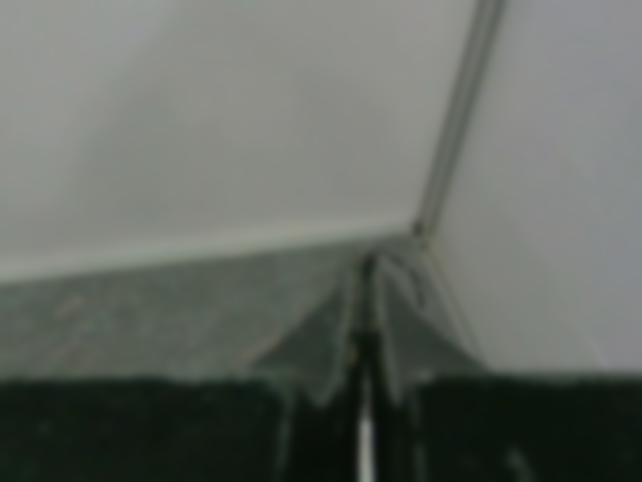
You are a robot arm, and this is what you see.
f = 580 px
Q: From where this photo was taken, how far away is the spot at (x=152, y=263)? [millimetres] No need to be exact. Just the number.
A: 830
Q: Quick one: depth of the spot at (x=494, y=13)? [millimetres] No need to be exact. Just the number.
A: 662
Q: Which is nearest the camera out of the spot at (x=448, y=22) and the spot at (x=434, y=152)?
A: spot at (x=448, y=22)
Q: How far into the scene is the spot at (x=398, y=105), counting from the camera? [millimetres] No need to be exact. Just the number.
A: 763
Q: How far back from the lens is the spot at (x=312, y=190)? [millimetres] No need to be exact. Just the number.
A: 840
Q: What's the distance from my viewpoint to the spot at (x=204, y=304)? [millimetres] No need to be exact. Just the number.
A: 789
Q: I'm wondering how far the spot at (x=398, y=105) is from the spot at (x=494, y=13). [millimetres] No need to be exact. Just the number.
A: 171
